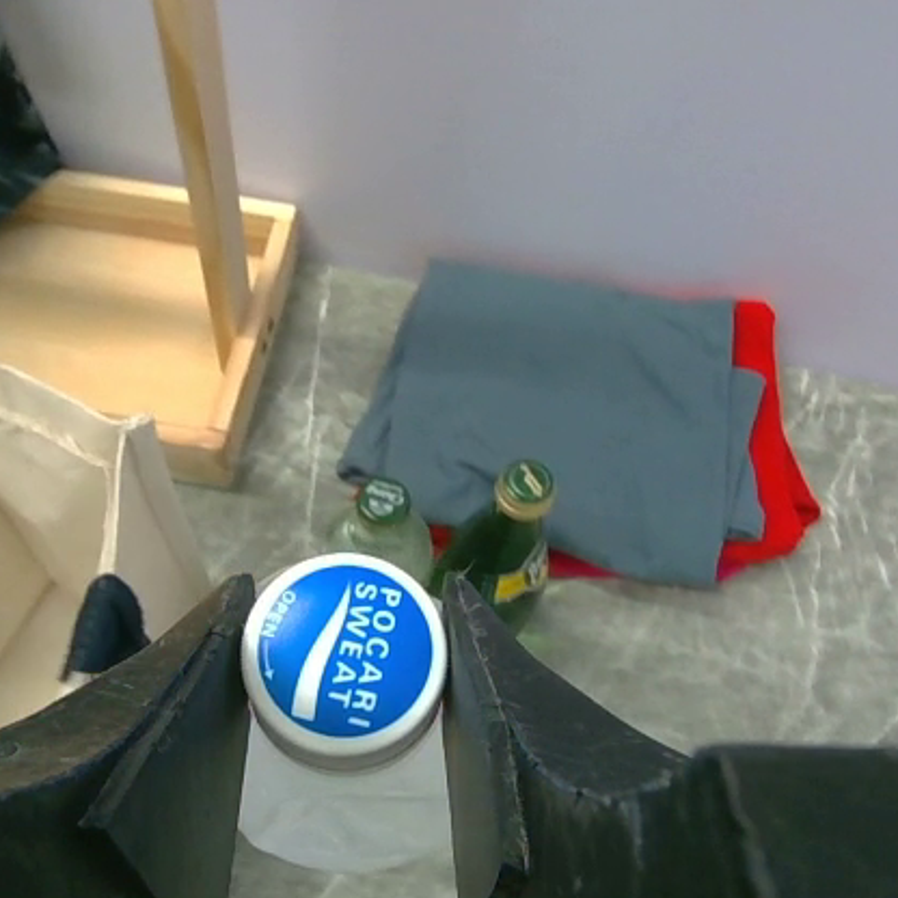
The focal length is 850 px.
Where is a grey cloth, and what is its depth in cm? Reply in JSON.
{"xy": [607, 385], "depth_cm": 60.9}
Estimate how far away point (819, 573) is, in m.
0.603
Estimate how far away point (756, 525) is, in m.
0.563
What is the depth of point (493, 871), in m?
0.072
